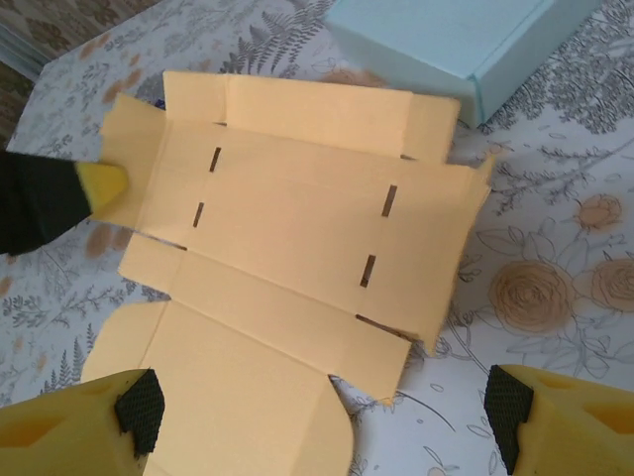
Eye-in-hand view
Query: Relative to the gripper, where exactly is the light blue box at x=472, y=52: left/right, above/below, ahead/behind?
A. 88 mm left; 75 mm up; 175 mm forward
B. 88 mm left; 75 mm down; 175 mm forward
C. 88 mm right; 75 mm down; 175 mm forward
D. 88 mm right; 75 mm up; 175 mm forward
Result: D
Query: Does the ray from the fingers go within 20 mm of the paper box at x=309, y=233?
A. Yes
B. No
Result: B
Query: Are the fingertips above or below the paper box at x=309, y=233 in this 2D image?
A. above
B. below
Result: B
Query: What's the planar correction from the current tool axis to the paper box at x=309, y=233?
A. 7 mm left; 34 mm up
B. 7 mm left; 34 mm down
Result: B
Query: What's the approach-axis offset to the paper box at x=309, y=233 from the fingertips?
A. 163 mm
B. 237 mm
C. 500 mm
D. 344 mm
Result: A
